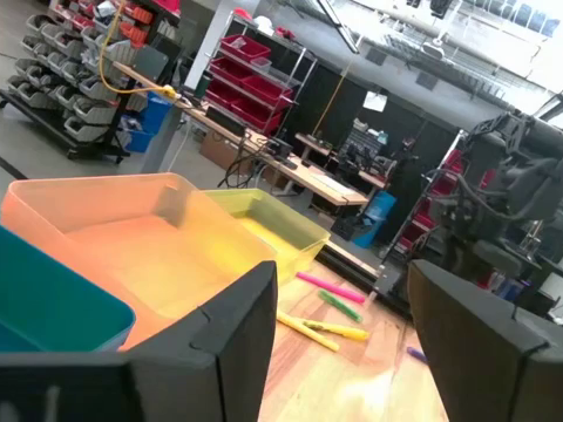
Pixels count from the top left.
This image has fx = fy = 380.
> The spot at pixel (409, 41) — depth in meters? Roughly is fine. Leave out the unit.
4.8
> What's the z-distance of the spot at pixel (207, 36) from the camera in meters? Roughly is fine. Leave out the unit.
5.3
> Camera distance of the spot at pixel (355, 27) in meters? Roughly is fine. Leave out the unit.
5.1
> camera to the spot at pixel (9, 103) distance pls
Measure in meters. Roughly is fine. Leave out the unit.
2.9
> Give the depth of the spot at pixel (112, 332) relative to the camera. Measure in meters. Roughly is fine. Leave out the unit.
0.3
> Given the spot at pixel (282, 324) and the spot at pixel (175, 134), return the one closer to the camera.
spot at pixel (282, 324)
